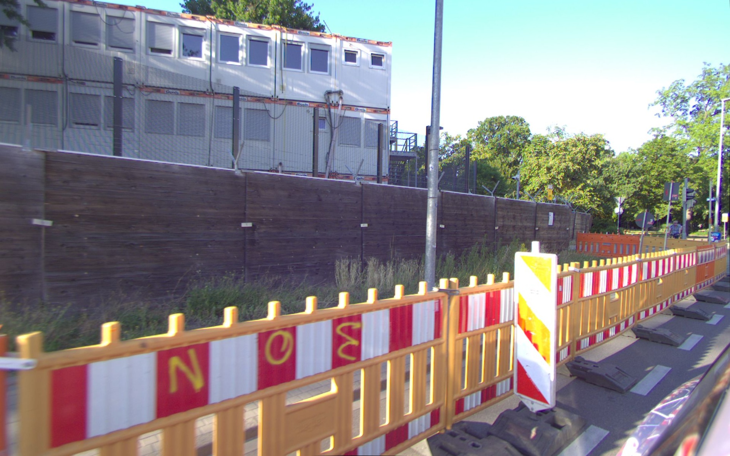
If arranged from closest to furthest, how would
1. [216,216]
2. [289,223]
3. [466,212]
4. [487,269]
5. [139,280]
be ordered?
[139,280] < [216,216] < [289,223] < [487,269] < [466,212]

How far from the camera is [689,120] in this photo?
5006cm

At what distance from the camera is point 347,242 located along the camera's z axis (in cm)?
744

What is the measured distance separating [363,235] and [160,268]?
3.73m

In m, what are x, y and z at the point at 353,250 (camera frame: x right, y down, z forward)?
(-0.13, 0.52, 7.52)

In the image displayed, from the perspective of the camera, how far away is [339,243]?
729cm

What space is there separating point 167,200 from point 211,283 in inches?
52.2

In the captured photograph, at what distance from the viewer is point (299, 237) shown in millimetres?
6726

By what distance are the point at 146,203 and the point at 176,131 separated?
34.5 ft

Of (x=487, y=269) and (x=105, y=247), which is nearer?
(x=105, y=247)

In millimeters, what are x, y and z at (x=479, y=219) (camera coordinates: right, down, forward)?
(3227, -112, 10229)

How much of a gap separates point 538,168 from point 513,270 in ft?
79.2

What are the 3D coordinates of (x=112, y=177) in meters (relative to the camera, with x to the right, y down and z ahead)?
(-3.22, -0.58, 4.91)

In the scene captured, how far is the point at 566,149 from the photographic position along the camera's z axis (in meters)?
28.0

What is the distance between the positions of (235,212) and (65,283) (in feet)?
7.57

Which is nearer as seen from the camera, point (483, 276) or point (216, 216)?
point (216, 216)

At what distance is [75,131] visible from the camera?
44.5 ft

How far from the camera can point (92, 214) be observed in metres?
4.77

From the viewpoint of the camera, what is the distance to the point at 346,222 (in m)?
7.38

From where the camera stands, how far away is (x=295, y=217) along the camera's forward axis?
6.66 metres

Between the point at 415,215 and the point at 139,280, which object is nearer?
the point at 139,280

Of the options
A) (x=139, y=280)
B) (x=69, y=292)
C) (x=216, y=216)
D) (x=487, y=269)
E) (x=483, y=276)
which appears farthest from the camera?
(x=487, y=269)

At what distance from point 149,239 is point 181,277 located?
0.66 metres
